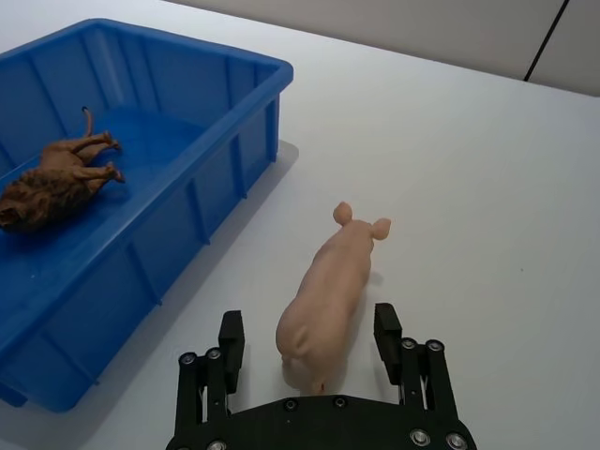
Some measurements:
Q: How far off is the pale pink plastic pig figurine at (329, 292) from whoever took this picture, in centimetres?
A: 15.6 centimetres
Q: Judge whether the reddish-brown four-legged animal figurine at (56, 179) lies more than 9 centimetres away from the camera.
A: yes
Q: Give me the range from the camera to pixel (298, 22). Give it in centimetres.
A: 48.3 centimetres
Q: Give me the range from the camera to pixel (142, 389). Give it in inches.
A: 6.8 inches
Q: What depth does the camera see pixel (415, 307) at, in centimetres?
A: 21.1 centimetres
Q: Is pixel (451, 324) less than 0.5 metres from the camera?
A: yes
